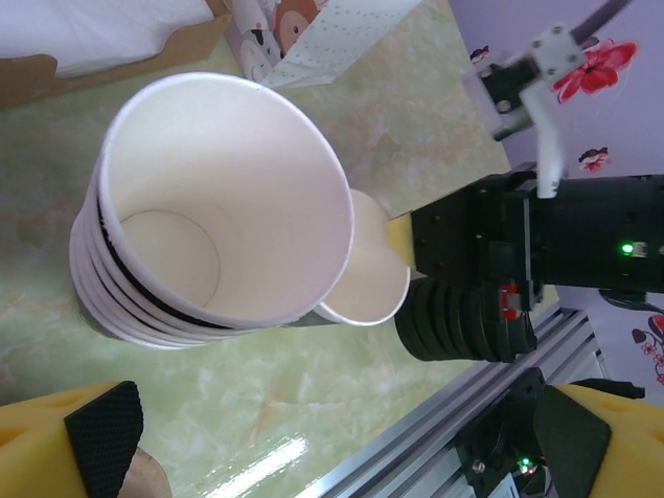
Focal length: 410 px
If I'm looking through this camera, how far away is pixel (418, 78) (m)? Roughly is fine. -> The depth is 0.58 m.
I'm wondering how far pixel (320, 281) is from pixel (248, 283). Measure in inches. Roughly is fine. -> Roughly 3 in in a straight line.
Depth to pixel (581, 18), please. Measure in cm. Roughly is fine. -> About 62 cm from the camera.
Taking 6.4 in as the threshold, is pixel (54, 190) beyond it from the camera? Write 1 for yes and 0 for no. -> 1
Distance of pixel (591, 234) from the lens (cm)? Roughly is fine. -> Approximately 19 cm.
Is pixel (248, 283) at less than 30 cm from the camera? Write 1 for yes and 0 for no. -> 1
